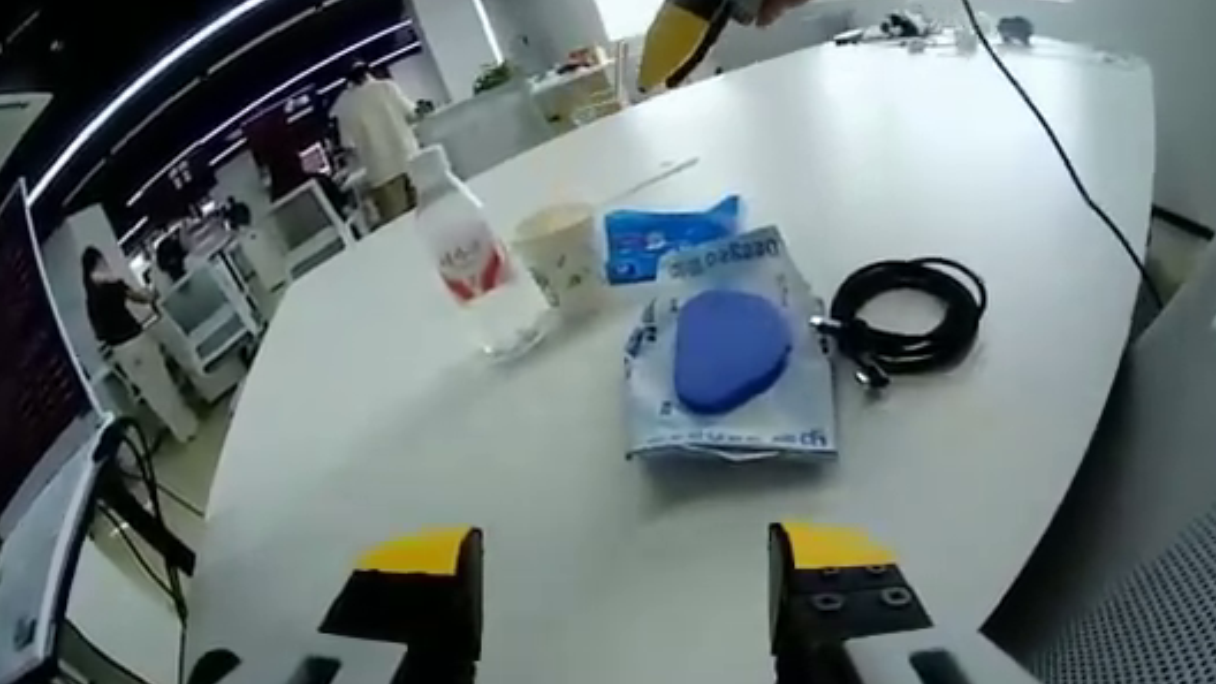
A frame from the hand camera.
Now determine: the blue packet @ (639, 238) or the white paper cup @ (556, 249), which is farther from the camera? Looks like the blue packet.
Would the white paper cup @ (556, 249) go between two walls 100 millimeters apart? Yes.
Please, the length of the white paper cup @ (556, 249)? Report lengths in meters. I'd guess 0.096 meters.
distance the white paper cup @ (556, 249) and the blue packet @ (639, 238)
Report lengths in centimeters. Estimated: 11.0 centimeters.
